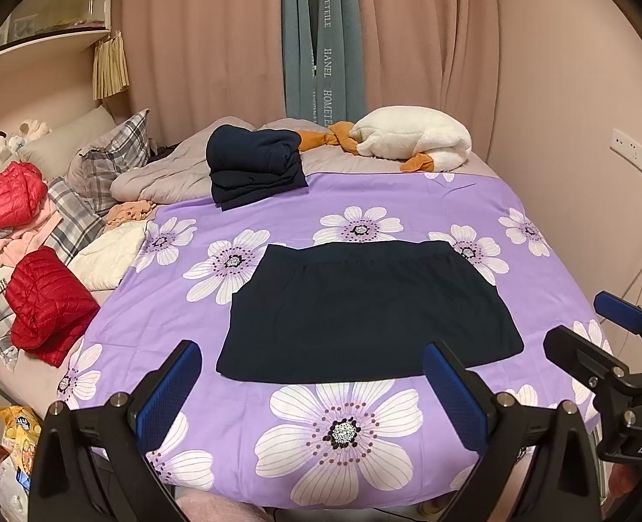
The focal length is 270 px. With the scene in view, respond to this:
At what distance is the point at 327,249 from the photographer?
23.22 inches

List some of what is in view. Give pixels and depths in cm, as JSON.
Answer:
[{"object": "dark navy garment", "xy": [367, 313], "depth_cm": 45.5}, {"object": "white plush goose", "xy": [414, 138], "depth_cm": 82.8}, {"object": "purple flowered bedspread", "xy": [358, 218], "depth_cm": 72.4}]

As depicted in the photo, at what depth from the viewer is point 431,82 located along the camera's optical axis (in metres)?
1.144

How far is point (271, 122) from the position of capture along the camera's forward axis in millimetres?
1325

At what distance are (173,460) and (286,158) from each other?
0.805m

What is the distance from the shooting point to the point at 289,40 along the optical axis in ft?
3.326

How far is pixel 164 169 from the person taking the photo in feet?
2.956

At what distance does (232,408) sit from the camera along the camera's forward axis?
0.335 m

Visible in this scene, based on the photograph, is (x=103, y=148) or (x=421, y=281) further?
(x=103, y=148)

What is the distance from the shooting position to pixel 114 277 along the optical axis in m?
0.526

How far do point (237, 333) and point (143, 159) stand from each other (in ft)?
3.883

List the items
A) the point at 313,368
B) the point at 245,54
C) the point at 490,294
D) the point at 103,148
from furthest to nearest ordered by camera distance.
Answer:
the point at 245,54, the point at 103,148, the point at 490,294, the point at 313,368

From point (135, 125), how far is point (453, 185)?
4.755ft

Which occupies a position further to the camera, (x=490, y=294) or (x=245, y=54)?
(x=245, y=54)

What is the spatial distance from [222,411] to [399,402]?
0.863ft

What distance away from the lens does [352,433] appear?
0.307m

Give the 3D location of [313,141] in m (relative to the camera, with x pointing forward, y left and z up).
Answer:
(1.046, 0.031, 0.511)

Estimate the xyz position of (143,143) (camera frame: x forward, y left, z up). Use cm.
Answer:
(103.6, 91.1, 61.6)
